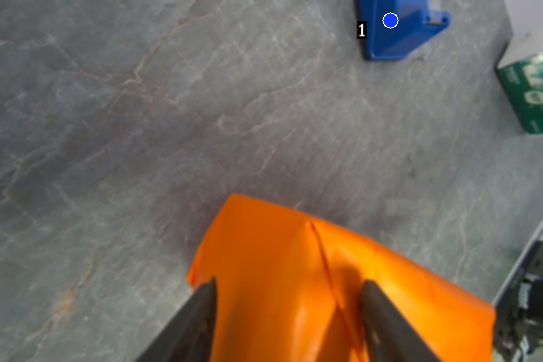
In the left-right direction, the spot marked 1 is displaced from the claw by 112 mm right.
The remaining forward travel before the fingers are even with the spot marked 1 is 211 mm.
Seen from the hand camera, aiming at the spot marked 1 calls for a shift up.
